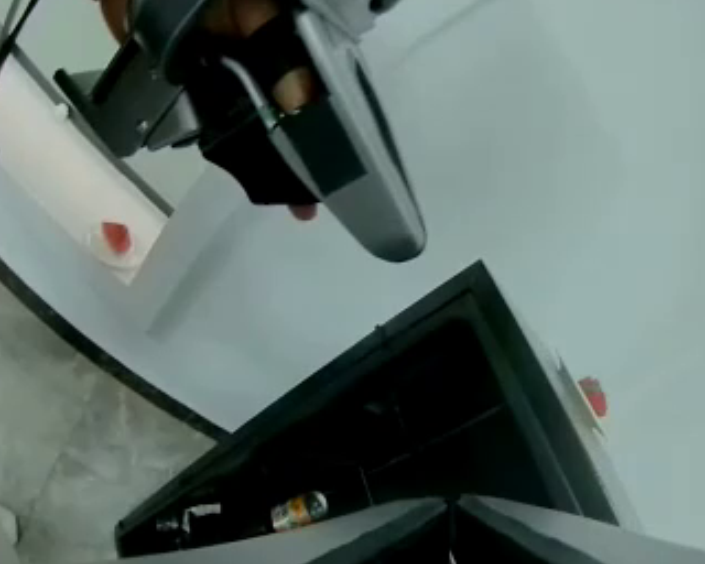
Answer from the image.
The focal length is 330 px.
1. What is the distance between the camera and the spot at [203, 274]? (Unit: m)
0.754 meters
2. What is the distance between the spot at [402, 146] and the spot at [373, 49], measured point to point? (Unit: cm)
17.0 centimeters
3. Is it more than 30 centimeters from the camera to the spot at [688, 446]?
yes
